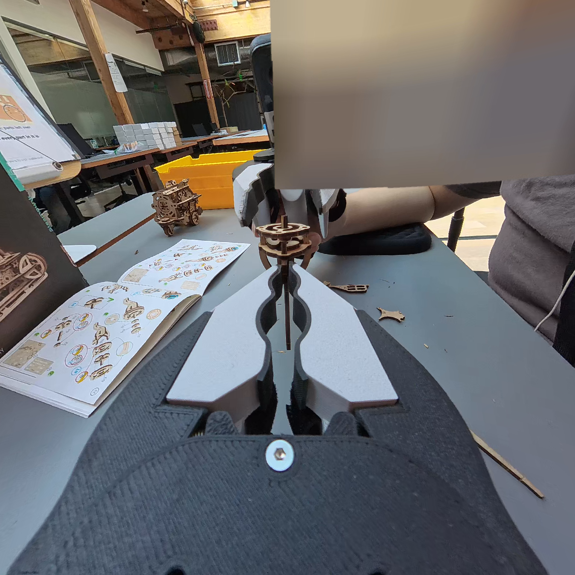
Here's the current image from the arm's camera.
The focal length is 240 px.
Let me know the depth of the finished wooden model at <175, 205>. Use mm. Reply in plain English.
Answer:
Approximately 452 mm.
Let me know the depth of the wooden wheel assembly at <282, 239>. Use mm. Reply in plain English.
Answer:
Approximately 135 mm.
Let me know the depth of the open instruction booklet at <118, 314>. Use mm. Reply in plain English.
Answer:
Approximately 257 mm.
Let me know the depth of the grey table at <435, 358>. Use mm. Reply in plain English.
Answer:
Approximately 204 mm.
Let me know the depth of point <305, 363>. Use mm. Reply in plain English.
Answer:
Approximately 75 mm.
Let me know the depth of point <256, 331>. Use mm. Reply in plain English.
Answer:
Approximately 86 mm.
